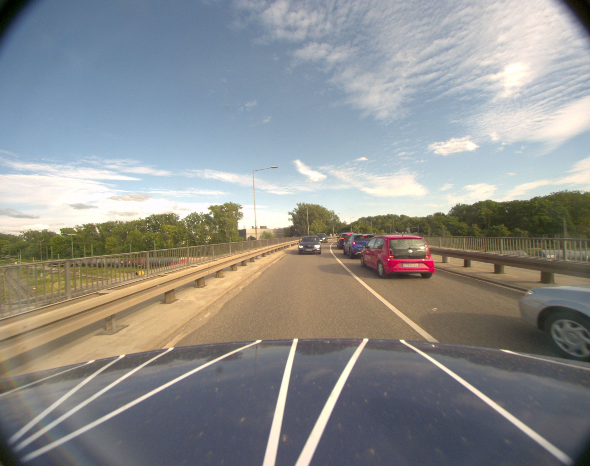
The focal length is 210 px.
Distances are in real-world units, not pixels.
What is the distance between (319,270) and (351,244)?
3.93 metres

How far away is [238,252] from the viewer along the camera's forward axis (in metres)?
16.2

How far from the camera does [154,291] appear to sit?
142 inches

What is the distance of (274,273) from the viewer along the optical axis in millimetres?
8886

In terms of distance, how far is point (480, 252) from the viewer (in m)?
10.8

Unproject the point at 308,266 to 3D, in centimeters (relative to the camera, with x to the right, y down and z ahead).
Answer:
(63, 160, 1070)

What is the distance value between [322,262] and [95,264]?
9476 mm

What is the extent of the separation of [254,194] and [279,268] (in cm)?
1361

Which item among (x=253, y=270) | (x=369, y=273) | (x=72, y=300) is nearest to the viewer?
(x=72, y=300)

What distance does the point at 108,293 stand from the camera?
245 inches

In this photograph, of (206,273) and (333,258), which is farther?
(333,258)

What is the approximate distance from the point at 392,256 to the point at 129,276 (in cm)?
851

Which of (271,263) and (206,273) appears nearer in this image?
(206,273)

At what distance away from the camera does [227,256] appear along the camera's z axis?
14214 mm

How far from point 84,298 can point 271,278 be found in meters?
5.14

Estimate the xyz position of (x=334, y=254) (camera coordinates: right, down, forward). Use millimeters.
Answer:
(2962, 1495, 16033)

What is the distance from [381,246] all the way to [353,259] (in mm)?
4789

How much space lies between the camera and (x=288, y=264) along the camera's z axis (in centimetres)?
1165

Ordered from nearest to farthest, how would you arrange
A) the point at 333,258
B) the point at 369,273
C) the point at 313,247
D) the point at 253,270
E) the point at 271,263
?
the point at 369,273, the point at 253,270, the point at 271,263, the point at 333,258, the point at 313,247

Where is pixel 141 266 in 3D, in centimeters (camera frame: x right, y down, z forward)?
(-535, 106, 714)

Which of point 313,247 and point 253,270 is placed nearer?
point 253,270

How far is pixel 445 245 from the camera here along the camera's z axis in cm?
1372

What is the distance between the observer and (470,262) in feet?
24.7
